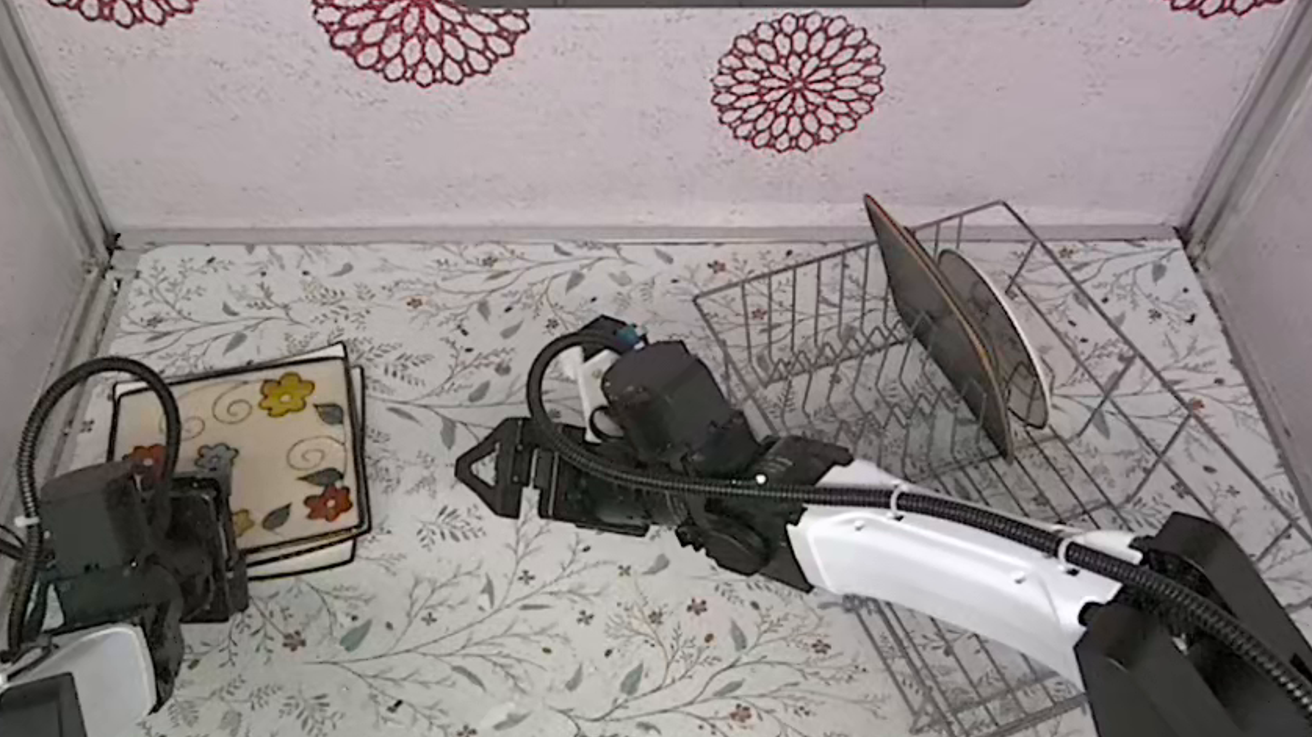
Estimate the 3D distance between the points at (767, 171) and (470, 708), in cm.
63.1
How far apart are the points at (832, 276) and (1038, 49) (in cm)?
30.6
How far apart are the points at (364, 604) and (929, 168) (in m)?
0.723
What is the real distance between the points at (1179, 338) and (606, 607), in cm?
64.0
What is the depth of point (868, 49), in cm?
111.8
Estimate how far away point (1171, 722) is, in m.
0.482
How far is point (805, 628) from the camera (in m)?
0.963
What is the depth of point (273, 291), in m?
1.189
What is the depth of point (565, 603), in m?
0.971
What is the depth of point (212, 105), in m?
1.140
